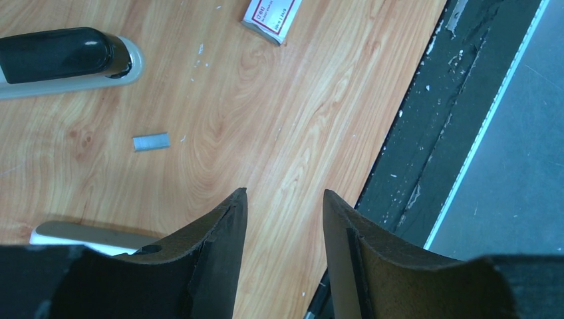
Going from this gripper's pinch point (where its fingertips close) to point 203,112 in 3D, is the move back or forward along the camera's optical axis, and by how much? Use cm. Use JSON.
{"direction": "forward", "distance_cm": 10.9}

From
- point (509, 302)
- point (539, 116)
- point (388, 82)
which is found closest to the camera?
point (509, 302)

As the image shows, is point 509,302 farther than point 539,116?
No

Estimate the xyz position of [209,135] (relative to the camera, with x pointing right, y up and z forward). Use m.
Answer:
(-0.071, 0.024, 0.265)

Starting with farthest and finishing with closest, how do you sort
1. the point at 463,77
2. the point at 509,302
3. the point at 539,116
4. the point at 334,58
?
the point at 539,116, the point at 463,77, the point at 334,58, the point at 509,302

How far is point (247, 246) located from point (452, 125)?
0.276m

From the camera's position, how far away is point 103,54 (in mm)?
175

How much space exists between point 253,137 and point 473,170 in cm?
29.0

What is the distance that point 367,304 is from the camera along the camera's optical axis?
68mm

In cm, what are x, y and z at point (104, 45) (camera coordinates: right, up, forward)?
(-11.2, 7.2, 17.5)

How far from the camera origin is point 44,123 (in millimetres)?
225

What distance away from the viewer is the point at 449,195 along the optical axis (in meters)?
0.364

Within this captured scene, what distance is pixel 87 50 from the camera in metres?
0.173

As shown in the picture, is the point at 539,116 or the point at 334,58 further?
the point at 539,116

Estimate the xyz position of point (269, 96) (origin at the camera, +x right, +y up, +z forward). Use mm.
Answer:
(-17, 62, 273)

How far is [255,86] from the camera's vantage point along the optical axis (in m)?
0.267

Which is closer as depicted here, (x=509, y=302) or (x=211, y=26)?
(x=509, y=302)

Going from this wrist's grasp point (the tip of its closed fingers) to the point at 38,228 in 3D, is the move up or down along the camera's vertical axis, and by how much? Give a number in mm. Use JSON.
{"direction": "down", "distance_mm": 35}

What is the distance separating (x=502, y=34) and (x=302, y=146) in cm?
27.5

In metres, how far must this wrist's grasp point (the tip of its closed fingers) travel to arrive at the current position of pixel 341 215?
0.050

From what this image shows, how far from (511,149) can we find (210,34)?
1.314ft

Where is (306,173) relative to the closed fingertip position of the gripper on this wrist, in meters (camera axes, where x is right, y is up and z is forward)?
(0.022, 0.006, 0.154)

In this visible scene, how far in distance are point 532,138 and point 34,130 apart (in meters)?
0.557

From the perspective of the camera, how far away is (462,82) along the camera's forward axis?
0.332 meters

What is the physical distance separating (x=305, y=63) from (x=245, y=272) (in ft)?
0.738

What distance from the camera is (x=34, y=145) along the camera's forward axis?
0.226 metres

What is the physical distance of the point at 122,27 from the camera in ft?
0.741
